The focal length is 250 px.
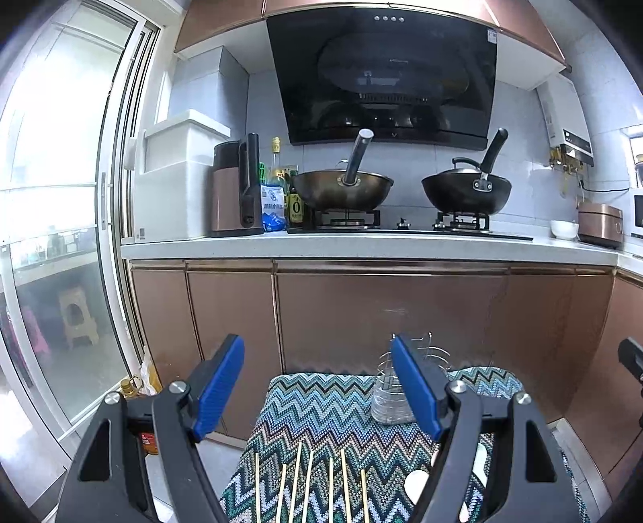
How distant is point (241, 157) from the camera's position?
1.773ft

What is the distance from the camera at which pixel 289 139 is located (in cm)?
96.0

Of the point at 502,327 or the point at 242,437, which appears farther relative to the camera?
the point at 242,437

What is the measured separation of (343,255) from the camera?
19.90 inches

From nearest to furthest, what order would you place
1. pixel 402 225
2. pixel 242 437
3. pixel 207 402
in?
pixel 207 402, pixel 402 225, pixel 242 437

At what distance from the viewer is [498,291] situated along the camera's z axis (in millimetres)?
468

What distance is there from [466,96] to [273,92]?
2.882 feet

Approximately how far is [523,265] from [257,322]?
26.30 inches

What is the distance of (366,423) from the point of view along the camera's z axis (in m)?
0.405

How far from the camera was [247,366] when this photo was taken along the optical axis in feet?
2.039

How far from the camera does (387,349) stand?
544mm

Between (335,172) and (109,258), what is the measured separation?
0.854 metres

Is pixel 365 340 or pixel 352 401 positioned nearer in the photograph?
pixel 352 401

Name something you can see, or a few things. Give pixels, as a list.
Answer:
- glass sliding door (52, 241)

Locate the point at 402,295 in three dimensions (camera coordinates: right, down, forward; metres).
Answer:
(0.182, 0.054, 0.509)

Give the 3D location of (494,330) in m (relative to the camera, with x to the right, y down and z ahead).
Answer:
(0.442, 0.150, 0.490)

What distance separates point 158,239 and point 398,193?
0.925 meters

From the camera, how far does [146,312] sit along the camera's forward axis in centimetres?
65.3
